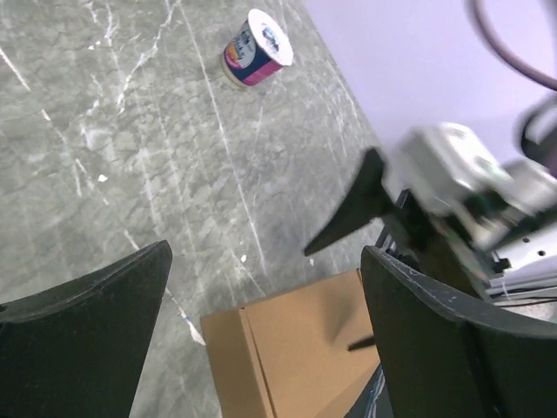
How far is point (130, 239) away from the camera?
0.835 ft

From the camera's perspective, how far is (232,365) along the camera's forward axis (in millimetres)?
247

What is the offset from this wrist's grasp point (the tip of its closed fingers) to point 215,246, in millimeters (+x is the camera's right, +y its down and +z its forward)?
(-50, 14, 161)

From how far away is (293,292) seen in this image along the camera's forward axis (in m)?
0.284

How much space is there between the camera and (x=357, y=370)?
1.010ft

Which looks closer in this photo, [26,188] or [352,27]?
[26,188]

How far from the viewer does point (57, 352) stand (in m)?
0.075

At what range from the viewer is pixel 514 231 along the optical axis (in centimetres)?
22.0

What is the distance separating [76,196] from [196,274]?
108 millimetres

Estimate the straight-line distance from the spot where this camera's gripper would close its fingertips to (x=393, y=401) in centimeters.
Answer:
7.4

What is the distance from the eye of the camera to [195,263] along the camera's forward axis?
11.35 inches

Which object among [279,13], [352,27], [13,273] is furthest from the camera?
[352,27]

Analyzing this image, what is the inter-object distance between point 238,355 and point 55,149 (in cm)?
19.5

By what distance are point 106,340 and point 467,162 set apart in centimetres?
16.1

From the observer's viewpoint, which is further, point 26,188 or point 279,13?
point 279,13

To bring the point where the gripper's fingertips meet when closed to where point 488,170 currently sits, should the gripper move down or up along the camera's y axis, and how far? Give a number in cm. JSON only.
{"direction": "up", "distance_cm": 3.7}

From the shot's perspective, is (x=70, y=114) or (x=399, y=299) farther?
(x=70, y=114)

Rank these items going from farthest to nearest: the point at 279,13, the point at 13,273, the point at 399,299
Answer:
the point at 279,13
the point at 13,273
the point at 399,299

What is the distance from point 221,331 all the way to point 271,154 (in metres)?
0.234

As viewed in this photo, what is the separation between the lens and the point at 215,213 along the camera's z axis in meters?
0.323

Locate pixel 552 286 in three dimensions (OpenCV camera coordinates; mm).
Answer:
(544, 150, 667)

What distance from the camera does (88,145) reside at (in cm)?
25.6

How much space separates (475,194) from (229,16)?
0.435 meters

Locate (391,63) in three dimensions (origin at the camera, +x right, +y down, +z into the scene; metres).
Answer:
(0.232, -0.301, 0.689)

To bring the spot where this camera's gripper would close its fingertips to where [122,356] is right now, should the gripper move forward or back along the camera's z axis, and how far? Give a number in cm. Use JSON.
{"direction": "back", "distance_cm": 4.4}

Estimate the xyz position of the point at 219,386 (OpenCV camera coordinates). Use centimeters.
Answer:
(-4.4, 13.4, 25.9)

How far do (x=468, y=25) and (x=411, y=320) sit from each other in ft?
2.294
